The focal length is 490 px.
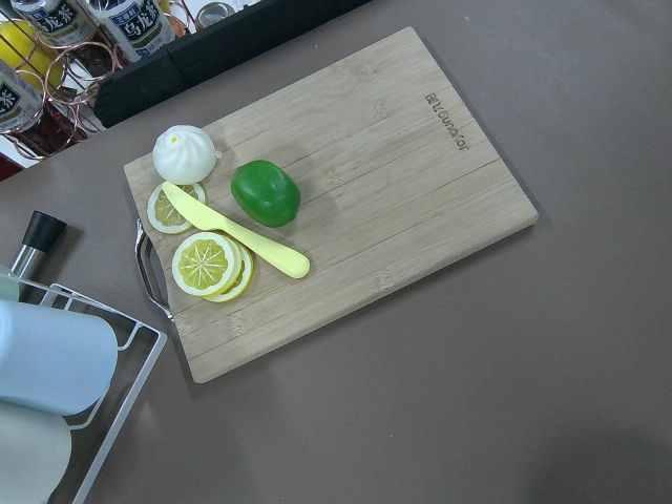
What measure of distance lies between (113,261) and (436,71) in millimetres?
368

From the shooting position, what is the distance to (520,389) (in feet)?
1.287

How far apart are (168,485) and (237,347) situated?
0.128m

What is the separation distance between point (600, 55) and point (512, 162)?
145 mm

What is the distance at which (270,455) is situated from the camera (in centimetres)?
40.5

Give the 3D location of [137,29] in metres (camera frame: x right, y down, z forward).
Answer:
(-0.213, -0.240, 0.520)

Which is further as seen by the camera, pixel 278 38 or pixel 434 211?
pixel 278 38

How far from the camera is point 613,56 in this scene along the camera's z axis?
18.58 inches

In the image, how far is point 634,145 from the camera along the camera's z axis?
1.448ft

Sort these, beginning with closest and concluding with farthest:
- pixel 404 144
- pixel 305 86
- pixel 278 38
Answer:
pixel 404 144, pixel 305 86, pixel 278 38

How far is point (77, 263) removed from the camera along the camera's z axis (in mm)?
488

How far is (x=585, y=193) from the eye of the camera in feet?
1.424

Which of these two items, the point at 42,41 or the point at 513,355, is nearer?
the point at 513,355

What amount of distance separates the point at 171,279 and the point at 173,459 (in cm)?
15.6

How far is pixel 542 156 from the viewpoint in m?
0.451

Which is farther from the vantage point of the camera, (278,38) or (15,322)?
(278,38)

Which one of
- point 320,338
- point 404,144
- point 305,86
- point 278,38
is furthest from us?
point 278,38

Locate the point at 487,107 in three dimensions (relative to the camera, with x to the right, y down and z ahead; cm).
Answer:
(14.7, -14.3, 47.5)

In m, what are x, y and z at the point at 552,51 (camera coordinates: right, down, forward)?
(0.214, -0.201, 0.483)

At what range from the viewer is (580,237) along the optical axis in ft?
1.387

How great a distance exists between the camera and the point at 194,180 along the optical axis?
0.463 metres

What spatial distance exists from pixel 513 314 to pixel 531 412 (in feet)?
0.257

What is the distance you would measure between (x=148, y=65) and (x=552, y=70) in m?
0.406
